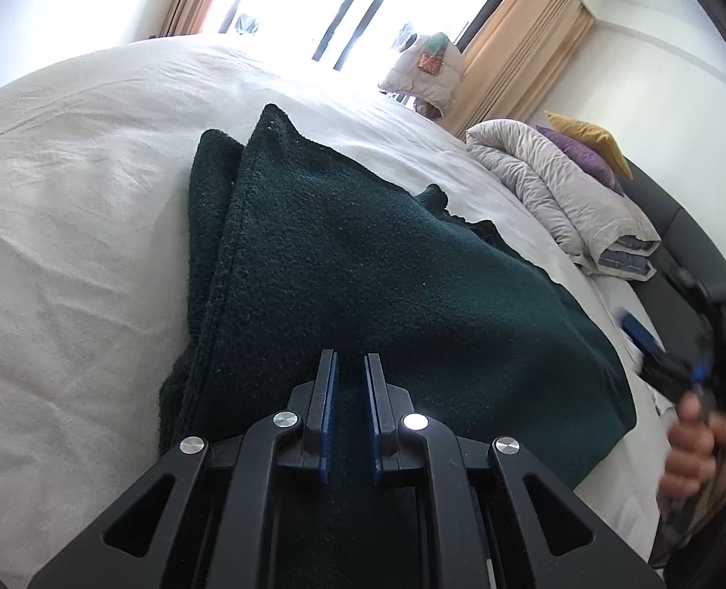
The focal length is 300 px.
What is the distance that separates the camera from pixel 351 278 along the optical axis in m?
0.153

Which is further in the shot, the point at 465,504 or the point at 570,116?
the point at 570,116

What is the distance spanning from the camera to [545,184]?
1.056 m

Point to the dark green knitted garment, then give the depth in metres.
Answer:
(356,263), 0.162 metres

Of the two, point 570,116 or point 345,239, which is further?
point 570,116

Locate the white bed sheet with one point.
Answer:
[73, 225]

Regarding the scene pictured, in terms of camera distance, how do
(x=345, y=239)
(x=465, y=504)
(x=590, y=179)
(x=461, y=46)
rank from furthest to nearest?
1. (x=461, y=46)
2. (x=590, y=179)
3. (x=345, y=239)
4. (x=465, y=504)

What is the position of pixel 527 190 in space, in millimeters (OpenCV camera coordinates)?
(707, -441, 1112)

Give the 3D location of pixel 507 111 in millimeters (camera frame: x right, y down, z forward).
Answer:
(1245, -1555, 2038)

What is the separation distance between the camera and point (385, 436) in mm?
74

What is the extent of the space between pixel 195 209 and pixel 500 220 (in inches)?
20.70

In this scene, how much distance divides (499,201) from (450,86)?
1661 millimetres

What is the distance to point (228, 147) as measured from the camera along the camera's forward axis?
0.176m

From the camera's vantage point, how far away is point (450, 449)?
6.6 cm

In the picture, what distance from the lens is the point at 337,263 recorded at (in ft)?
0.506

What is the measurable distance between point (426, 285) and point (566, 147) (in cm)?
140.9

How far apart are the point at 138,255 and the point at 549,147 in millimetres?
1416

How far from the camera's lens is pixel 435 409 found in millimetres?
133

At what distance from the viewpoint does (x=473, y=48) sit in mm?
1683
